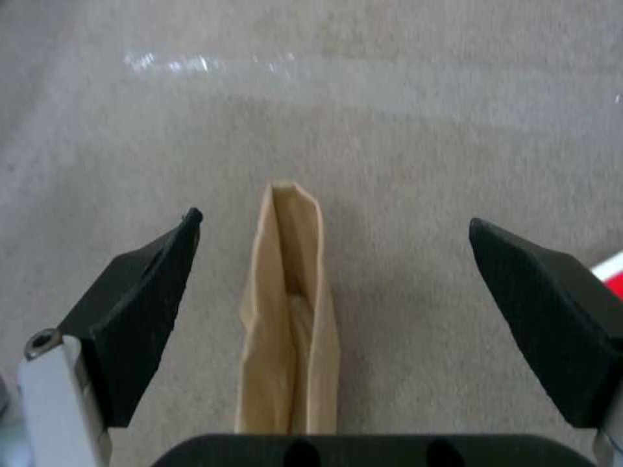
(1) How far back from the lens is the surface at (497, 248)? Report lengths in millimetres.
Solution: 106 mm
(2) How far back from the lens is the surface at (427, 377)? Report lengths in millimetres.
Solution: 199 mm
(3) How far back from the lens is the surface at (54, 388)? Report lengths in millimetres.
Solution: 62 mm
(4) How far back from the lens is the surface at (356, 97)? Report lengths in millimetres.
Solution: 285 mm
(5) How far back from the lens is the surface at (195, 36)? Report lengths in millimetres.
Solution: 368 mm
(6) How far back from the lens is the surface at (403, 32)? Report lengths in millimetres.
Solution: 297 mm
